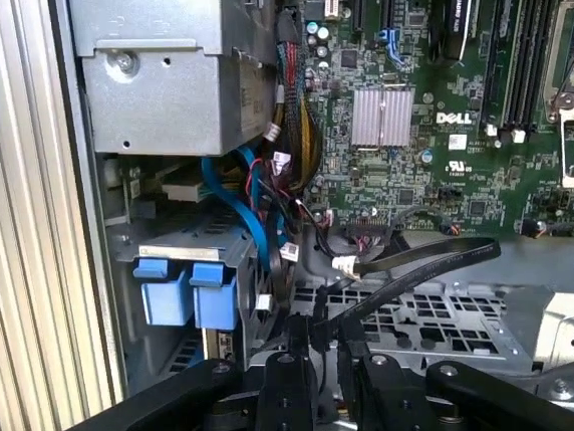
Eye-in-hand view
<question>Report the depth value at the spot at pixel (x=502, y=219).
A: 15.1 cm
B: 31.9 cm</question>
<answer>B</answer>
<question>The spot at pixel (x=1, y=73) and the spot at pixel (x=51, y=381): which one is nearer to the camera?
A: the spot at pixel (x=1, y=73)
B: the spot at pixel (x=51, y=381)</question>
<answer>A</answer>
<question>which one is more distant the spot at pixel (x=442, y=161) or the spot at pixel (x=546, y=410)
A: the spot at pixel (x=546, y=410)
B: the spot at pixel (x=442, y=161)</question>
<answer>B</answer>
